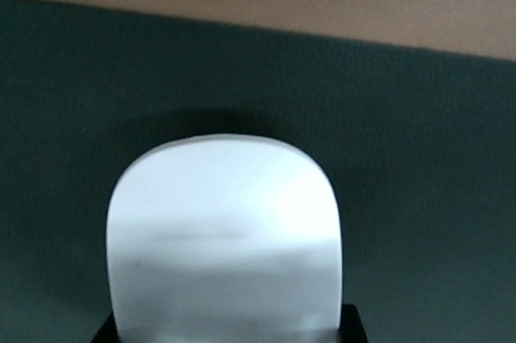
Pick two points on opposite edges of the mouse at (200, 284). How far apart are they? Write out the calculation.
Real size ≈ 6.0 cm
Endpoints: (111, 289), (341, 278)
Size in the image = sqrt((341 - 111)^2 + (289 - 278)^2) = 230 px
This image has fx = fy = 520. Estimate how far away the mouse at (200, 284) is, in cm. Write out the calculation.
Depth = focal length * real size / size in the image = 520 * 6.0 / 230 = 13.6 cm
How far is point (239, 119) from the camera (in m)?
0.144
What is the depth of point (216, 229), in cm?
13.0
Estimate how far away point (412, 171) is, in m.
0.162
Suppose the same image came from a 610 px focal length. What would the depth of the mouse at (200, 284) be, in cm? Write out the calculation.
Depth = focal length * real size / size in the image = 610 * 6.0 / 230 = 15.9 cm
